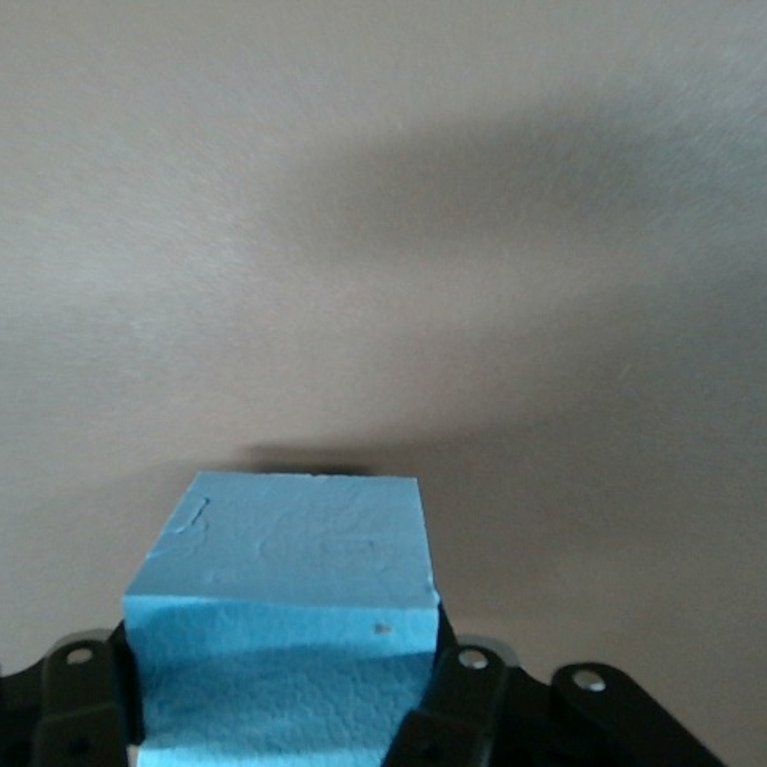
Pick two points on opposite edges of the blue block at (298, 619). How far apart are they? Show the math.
True size ≈ 5.9 cm
Opposite edges: (127, 619), (437, 619)
Size in pixels = 437 − 127 = 310 px
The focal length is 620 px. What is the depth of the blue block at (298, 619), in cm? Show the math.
Depth = focal length × true size ÷ size in pixels = 620 × 5.9 ÷ 310 = 11.8 cm
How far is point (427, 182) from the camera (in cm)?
16.2
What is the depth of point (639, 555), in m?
0.182
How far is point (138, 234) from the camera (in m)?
0.171
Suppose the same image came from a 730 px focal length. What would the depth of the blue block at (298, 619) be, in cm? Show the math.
Depth = focal length × true size ÷ size in pixels = 730 × 5.9 ÷ 310 = 13.9 cm
